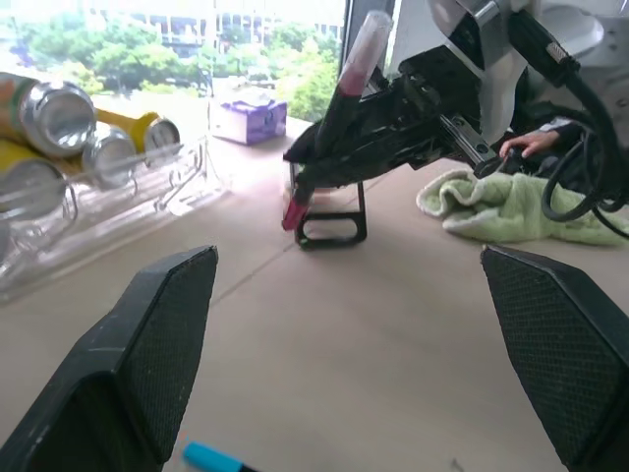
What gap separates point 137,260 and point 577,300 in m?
0.369

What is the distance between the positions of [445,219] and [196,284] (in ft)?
1.440

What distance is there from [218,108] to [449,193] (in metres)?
0.399

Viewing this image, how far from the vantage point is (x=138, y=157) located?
37.0 cm

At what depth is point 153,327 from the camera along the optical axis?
65 millimetres

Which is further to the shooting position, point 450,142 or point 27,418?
point 450,142

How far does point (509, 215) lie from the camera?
0.478 metres

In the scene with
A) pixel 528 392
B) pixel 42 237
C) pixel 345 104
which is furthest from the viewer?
pixel 42 237

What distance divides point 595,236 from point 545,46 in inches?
15.34

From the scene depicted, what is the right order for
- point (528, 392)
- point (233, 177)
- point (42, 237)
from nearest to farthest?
point (528, 392)
point (42, 237)
point (233, 177)

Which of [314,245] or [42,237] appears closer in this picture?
[42,237]

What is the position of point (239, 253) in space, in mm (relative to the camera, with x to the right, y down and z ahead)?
(-77, 15, 393)

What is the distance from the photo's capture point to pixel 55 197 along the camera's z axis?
12.07 inches

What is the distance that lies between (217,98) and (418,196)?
371 millimetres

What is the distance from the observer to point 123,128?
0.352 meters

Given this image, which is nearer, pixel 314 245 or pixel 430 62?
pixel 430 62

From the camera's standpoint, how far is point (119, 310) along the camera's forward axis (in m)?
0.065

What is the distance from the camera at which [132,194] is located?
38.3cm

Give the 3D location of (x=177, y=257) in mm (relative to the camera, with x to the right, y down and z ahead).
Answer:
(-31, 4, 85)

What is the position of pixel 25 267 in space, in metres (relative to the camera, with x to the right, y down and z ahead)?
(-0.228, 0.023, 0.298)

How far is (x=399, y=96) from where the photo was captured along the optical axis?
0.781 ft

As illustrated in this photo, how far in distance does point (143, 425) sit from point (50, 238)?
31.3 centimetres

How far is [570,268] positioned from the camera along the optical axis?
2.92 inches
